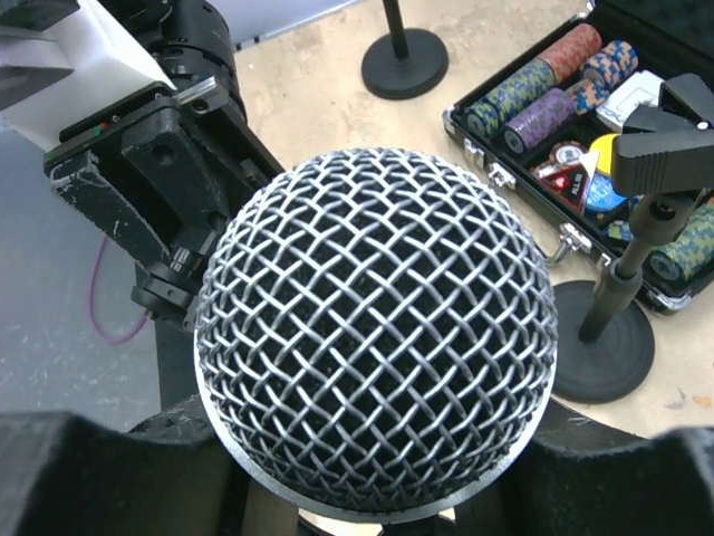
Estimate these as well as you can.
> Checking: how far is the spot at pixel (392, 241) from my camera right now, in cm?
Roughly 6.5 cm.
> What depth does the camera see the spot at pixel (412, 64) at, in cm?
That's 59.2 cm.
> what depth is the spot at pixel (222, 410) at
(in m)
The depth is 0.072 m.
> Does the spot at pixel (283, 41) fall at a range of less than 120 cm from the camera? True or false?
True.
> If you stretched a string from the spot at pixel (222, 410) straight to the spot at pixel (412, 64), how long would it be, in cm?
They're about 59.2 cm apart.
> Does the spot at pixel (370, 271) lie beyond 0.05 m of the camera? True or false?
True.
